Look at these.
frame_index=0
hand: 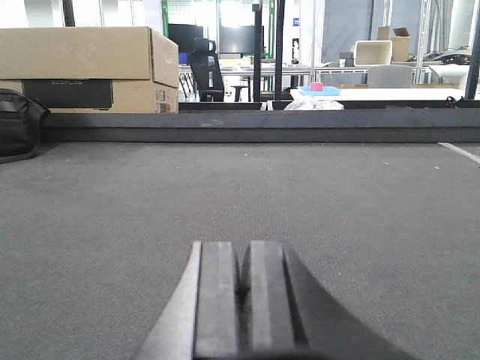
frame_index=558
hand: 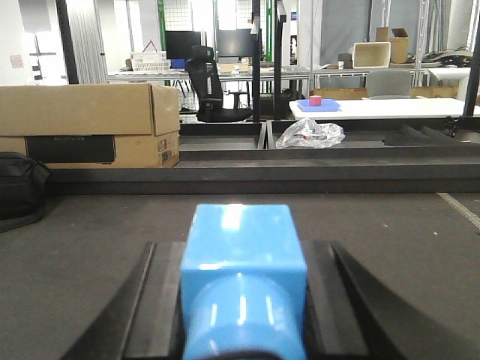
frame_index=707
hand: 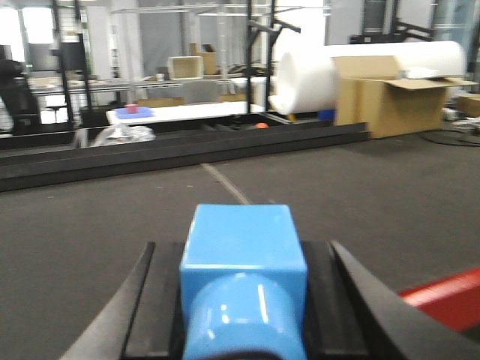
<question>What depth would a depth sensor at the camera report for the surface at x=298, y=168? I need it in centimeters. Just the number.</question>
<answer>122.4</answer>
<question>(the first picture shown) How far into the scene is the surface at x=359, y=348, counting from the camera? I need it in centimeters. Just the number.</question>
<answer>6.9</answer>
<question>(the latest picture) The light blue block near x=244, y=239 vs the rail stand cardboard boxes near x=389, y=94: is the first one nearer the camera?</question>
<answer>Yes.</answer>
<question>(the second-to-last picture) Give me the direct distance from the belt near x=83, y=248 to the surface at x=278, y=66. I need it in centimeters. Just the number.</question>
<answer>131.0</answer>
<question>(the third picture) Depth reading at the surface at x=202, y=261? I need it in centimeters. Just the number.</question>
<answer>8.7</answer>
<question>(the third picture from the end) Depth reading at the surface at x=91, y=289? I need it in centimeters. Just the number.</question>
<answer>37.7</answer>
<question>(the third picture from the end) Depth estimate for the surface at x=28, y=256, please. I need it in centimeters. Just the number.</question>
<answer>44.2</answer>
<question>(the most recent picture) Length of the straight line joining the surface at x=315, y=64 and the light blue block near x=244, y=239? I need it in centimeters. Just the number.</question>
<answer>177.6</answer>
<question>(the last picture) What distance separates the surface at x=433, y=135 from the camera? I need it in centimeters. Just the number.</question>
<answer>158.5</answer>
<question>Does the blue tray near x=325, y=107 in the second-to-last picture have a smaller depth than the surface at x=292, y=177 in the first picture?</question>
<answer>No.</answer>
